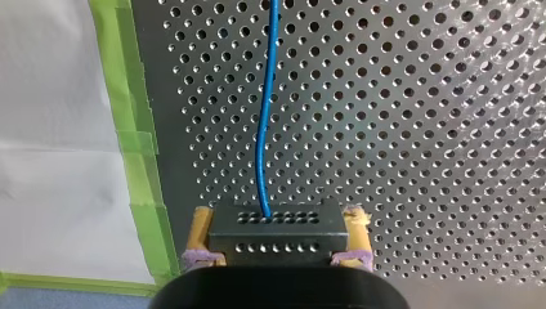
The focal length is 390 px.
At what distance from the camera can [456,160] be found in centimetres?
35.5

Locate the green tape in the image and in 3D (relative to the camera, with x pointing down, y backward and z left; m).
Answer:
[138,160], at (-0.005, -0.404, 0.142)

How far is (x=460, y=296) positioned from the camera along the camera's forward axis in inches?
17.12

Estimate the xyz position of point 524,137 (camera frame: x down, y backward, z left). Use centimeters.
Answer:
(-2.4, -32.8, -21.1)

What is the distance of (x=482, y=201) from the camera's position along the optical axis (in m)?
0.376

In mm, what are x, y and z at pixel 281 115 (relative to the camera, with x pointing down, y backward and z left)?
(-46, -356, -6)

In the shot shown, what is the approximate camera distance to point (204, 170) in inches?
15.96

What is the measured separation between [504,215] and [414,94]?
16.1 cm

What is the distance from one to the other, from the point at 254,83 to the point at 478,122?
194mm

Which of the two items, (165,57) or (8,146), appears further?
(8,146)

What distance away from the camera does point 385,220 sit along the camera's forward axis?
404mm

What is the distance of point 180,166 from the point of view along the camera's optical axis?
1.328 ft

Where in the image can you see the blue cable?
(260, 140)

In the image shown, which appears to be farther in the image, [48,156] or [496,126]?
[48,156]

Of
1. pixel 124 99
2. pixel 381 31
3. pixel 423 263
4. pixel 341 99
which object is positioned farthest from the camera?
pixel 423 263

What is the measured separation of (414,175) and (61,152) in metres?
0.369

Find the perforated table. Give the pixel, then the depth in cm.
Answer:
(417,129), 34.2 cm

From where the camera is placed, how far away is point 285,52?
32.8cm

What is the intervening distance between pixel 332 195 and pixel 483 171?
140mm

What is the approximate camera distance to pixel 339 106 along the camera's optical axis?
344 millimetres

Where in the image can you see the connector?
(271, 243)
